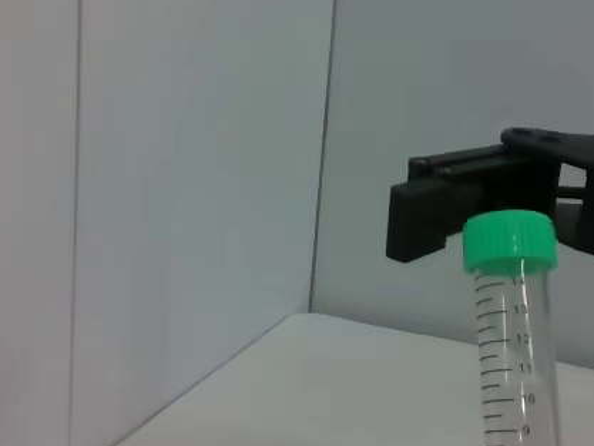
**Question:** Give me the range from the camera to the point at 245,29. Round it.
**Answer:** 65 centimeters.

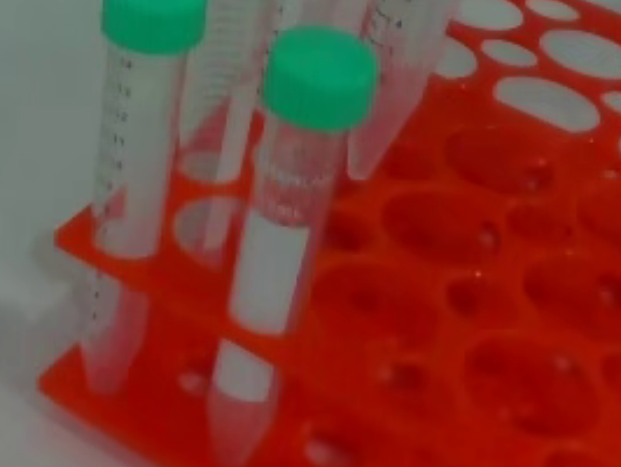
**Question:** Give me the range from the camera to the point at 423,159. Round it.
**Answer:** 36 centimeters.

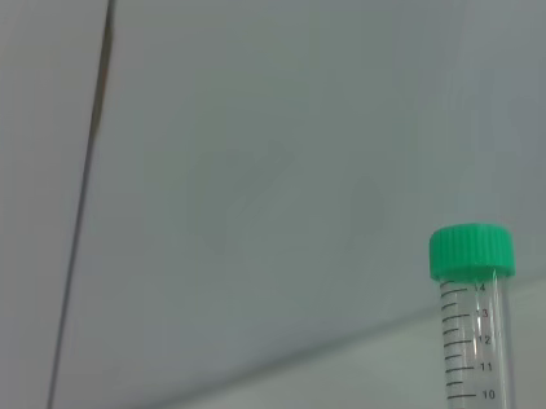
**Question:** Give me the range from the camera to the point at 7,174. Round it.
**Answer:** 33 centimeters.

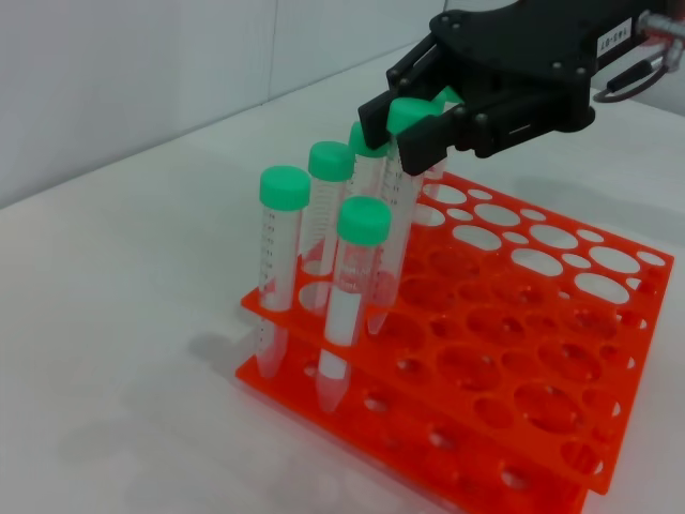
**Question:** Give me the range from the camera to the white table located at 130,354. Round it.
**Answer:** 33 centimeters.

